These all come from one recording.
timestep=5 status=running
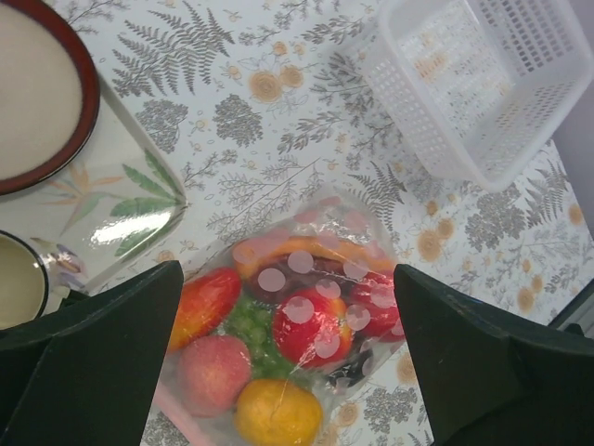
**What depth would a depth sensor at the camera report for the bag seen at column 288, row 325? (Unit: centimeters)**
In this image, the depth of the bag seen at column 288, row 325 is roughly 33.8 centimeters.

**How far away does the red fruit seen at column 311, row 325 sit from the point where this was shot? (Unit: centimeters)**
The red fruit seen at column 311, row 325 lies at roughly 33.5 centimeters from the camera.

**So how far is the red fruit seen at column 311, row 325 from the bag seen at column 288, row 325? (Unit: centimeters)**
From the red fruit seen at column 311, row 325 to the bag seen at column 288, row 325 it is 2.2 centimeters.

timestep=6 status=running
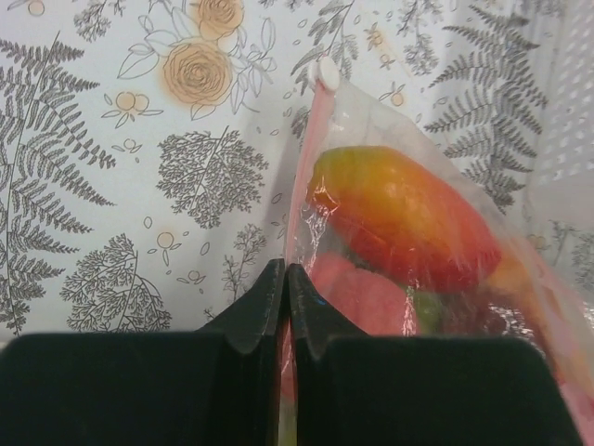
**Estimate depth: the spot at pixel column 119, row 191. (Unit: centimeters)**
In camera coordinates, the spot at pixel column 119, row 191 has a depth of 20.1 centimeters.

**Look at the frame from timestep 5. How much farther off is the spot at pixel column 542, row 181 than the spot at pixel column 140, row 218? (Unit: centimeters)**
Measured from the camera, the spot at pixel column 542, row 181 sits behind the spot at pixel column 140, row 218 by 26.9 centimeters.

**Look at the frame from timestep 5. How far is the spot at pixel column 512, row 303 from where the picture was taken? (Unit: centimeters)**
The camera depth at the spot at pixel column 512, row 303 is 58.1 centimeters.

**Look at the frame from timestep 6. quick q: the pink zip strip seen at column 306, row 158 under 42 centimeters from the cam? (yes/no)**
Yes

